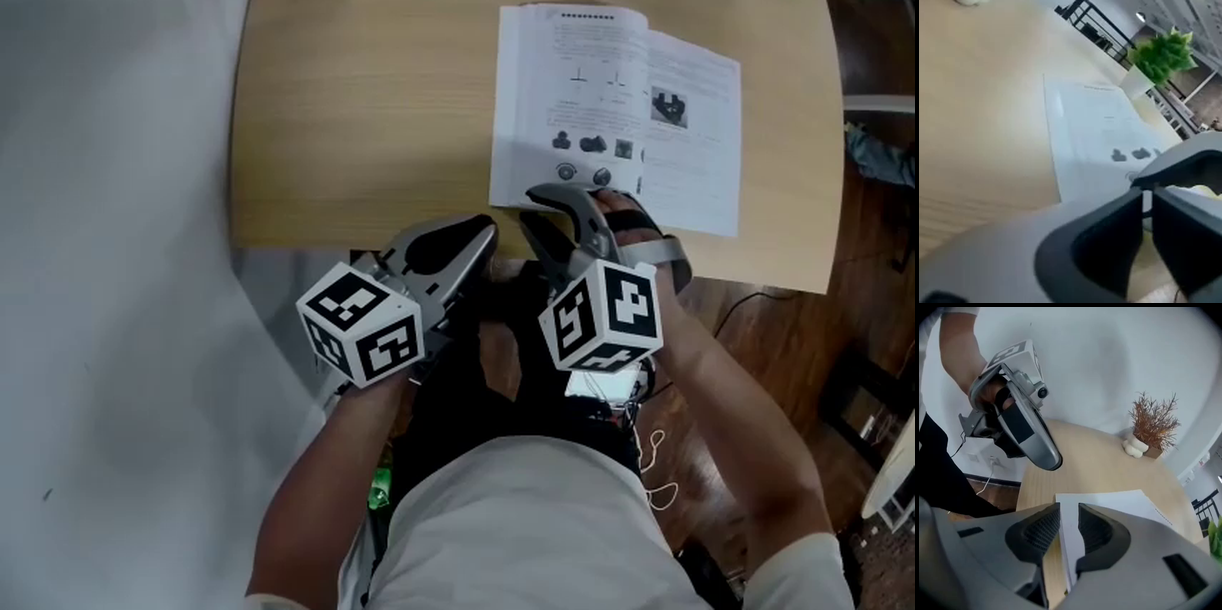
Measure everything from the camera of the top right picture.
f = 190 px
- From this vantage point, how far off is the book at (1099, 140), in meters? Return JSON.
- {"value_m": 0.255}
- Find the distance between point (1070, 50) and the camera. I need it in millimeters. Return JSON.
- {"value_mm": 517}
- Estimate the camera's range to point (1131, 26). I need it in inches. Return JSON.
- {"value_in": 165.7}
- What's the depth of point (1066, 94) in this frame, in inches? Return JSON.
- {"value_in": 12.0}
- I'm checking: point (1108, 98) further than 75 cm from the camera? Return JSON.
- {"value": false}
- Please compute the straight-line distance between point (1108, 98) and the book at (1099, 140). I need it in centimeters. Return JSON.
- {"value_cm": 11.0}
